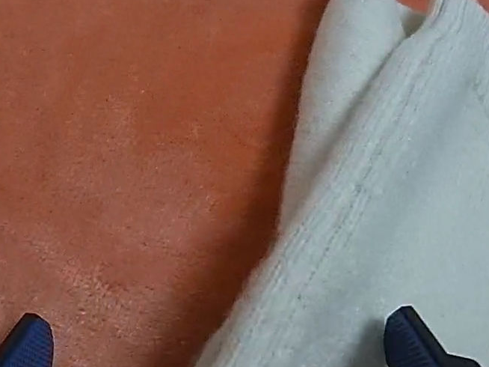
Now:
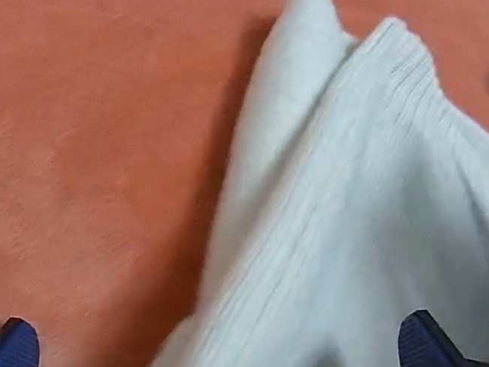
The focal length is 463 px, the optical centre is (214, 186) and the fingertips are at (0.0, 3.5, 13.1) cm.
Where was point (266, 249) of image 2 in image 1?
[331, 197]
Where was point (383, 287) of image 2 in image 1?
[449, 233]
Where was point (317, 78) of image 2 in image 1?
[377, 39]
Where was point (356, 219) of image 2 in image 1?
[419, 168]
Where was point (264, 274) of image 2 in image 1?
[327, 218]
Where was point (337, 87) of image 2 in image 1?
[397, 47]
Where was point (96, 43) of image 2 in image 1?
[162, 16]
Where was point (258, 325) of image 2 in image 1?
[321, 267]
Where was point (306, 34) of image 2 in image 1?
[364, 1]
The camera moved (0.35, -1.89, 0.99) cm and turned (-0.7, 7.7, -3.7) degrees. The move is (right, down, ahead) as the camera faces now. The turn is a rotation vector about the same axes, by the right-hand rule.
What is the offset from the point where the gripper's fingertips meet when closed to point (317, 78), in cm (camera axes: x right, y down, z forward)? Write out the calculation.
Match in image 1: (377, 39)
Lens distortion: too large to triangulate
Depth by eye ≈ 17.2 cm
Right of the camera ≈ 4.0 cm
Down from the camera ≈ -4.2 cm
Offset = (right, down, depth) − fingertips = (4.0, -4.2, 17.2) − (0.0, 3.5, 13.1) = (4.0, -7.7, 4.1) cm
Would closing now pinch that exact spot? no
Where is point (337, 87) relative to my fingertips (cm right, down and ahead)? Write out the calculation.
Match in image 1: (397, 47)
Lens distortion: too large to triangulate
Depth by eye ≈ 16.9 cm
Right of the camera ≈ 4.7 cm
Down from the camera ≈ -3.8 cm
Offset = (right, down, depth) − fingertips = (4.7, -3.8, 16.9) − (0.0, 3.5, 13.1) = (4.7, -7.3, 3.8) cm
Would closing now pinch that exact spot? no
